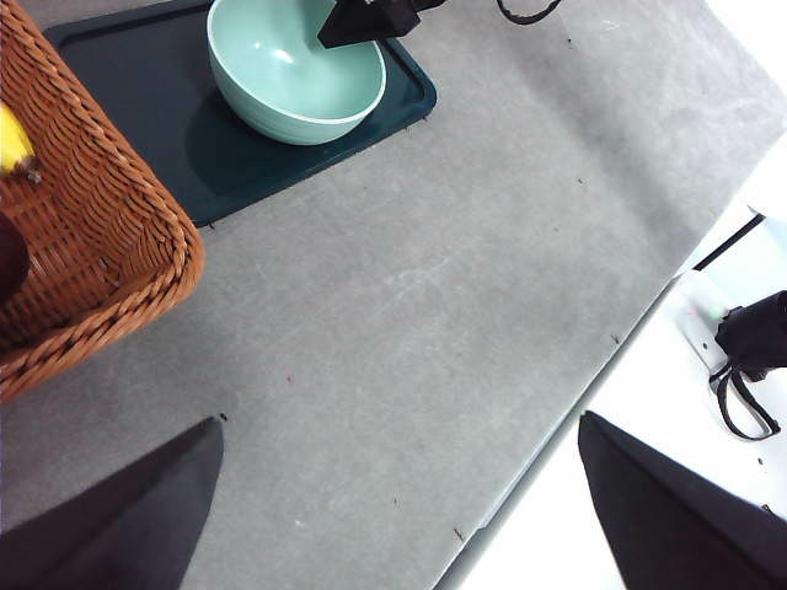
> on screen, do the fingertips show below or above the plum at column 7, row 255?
below
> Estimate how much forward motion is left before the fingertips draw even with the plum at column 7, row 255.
~136 millimeters
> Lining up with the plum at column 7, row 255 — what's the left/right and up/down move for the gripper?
left by 178 millimeters and up by 0 millimeters
